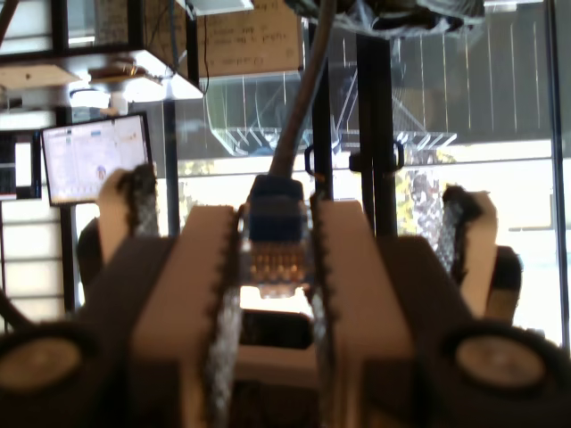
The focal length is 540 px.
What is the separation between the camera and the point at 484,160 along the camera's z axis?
8.471ft

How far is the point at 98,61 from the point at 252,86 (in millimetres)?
1211

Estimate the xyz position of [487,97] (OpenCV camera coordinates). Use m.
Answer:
(0.970, -0.570, 2.600)

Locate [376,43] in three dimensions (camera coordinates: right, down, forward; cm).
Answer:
(39.9, -75.2, 235.4)

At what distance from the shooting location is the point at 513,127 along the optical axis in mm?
2542

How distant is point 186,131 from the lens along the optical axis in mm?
2785

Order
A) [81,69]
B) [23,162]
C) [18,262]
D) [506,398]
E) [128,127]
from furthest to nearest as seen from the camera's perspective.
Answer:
[18,262], [23,162], [128,127], [81,69], [506,398]

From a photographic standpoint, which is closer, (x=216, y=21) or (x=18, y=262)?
(x=216, y=21)

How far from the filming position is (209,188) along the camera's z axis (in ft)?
9.328

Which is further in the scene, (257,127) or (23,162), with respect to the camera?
(257,127)

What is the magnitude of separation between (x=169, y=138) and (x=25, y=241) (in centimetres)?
84.2

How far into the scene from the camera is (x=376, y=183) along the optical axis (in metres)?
2.412

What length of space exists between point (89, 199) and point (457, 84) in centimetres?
177.9

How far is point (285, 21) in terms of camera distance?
7.539ft

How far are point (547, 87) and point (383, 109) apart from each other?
0.774 metres

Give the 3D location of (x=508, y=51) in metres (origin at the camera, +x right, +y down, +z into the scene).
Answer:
(1.055, -0.778, 2.563)

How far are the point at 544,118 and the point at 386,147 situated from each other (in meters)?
0.743

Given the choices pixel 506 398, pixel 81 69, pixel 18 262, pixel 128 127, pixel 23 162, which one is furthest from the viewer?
pixel 18 262

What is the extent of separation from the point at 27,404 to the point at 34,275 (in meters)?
2.851

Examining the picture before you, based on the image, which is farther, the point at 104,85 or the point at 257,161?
the point at 257,161

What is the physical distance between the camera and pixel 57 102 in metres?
2.158

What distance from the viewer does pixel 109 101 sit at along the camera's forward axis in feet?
6.758

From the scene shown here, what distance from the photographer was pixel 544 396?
0.202 ft
